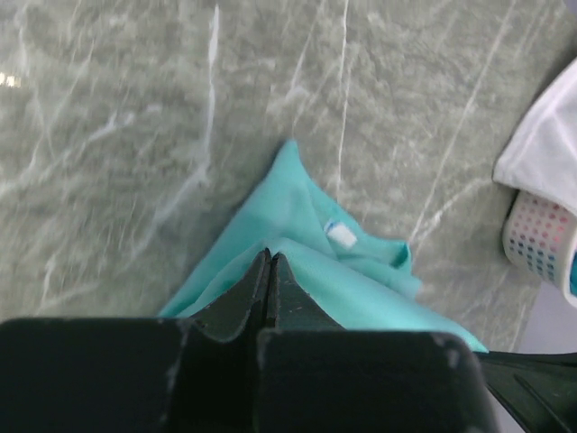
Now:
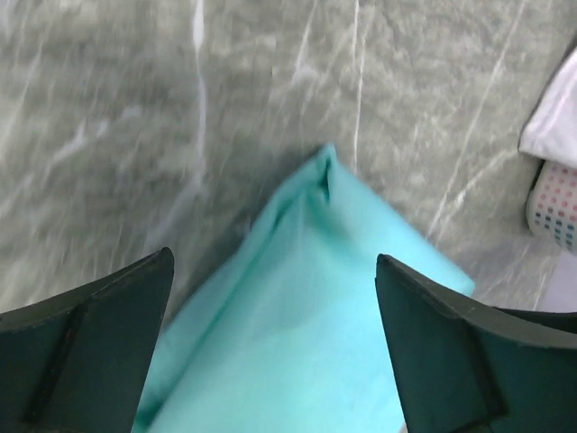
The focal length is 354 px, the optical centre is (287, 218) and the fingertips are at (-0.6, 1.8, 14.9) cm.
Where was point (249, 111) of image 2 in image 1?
[249, 118]
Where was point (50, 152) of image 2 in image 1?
[87, 133]
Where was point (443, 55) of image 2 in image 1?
[419, 89]
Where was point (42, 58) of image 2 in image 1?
[91, 60]
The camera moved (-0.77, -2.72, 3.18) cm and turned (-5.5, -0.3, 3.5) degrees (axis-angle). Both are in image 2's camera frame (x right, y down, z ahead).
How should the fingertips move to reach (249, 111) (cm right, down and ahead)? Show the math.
Match in image 1: (249, 118)
Lens distortion: small
With the camera's turn undone = (249, 118) rotated by (5.5, 0.3, -3.5) degrees = (242, 83)
Parallax in y = 83 - 111 = -28 px
Pixels from centre = 83 - 218 = -135 px
Depth = (focal length * move down - pixels from centre * move ahead) / parallax = (354 * (-2.72) - (-135) * 3.18) / (-28) = (-962.88 - (-429.3)) / (-28) = -533.58 / (-28) = 19.1 cm
Right of the camera = (x - centre x) * depth / focal length = (249 - 287) * 19.1 / 354 = -2.1 cm
Down from the camera = (y - centre y) * depth / focal length = (111 - 218) * 19.1 / 354 = -5.8 cm
Offset = (right, down, depth) - fingertips = (-2.1, -5.8, 19.1) - (-0.6, 1.8, 14.9) = (-1.5, -7.6, 4.2) cm
Would the fingertips close on that exact spot? no
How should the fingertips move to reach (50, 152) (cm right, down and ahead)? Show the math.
Match in image 1: (87, 133)
Lens distortion: small
With the camera's turn undone = (87, 133) rotated by (5.5, 0.3, -3.5) degrees = (78, 109)
Parallax in y = 109 - 152 = -43 px
Pixels from centre = 109 - 218 = -109 px
Depth = (focal length * move down - pixels from centre * move ahead) / parallax = (354 * (-2.72) - (-109) * 3.18) / (-43) = (-962.88 - (-346.62)) / (-43) = -616.26 / (-43) = 14.3 cm
Right of the camera = (x - centre x) * depth / focal length = (50 - 287) * 14.3 / 354 = -9.6 cm
Down from the camera = (y - centre y) * depth / focal length = (152 - 218) * 14.3 / 354 = -2.7 cm
Offset = (right, down, depth) - fingertips = (-9.6, -2.7, 14.3) - (-0.6, 1.8, 14.9) = (-9.0, -4.5, -0.6) cm
Would the fingertips close on that exact spot? no
